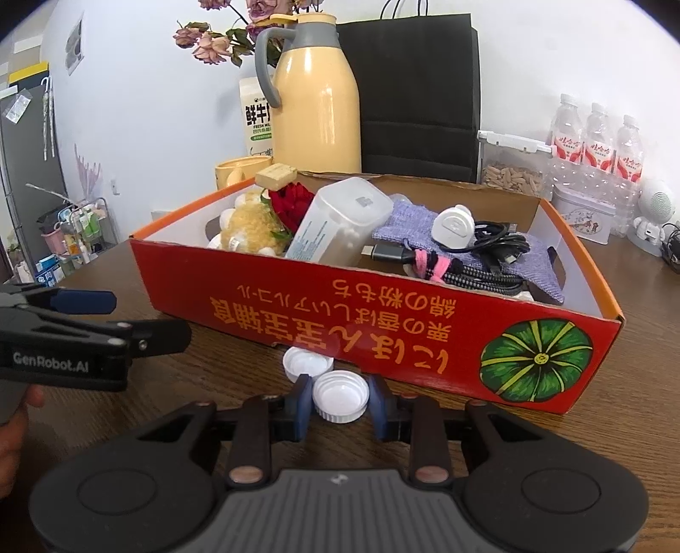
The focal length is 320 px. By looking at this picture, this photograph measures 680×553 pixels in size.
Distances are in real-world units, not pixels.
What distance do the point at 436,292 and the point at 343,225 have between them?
0.081 metres

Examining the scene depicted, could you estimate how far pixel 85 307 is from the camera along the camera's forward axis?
0.181 meters

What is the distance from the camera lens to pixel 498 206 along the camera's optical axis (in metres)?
0.295

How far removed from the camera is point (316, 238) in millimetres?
198

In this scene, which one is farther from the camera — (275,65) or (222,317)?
(275,65)

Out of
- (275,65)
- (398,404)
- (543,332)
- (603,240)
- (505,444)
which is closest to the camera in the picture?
(505,444)

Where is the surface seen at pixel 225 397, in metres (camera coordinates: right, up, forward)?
(-0.068, -0.054, 0.173)

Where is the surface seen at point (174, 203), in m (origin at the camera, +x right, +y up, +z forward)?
(-0.632, 0.393, 1.038)

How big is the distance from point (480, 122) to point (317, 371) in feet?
1.782

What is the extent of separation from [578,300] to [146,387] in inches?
11.09

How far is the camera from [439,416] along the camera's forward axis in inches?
3.22

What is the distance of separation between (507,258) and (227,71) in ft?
2.871

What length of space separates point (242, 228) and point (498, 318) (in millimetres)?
189

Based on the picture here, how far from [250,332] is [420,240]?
0.416 ft

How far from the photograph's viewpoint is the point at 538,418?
146mm

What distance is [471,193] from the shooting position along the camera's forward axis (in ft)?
0.981

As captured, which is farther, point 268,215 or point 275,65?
point 275,65

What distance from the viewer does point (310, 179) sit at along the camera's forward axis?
0.362 m

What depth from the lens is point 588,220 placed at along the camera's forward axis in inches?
13.81

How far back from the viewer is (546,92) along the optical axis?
36.9 centimetres

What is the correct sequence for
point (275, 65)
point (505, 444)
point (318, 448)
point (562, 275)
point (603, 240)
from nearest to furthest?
point (505, 444), point (318, 448), point (562, 275), point (603, 240), point (275, 65)

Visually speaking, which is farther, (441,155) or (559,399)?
(441,155)

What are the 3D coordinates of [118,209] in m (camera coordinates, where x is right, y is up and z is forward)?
(-1.161, 0.512, 1.297)
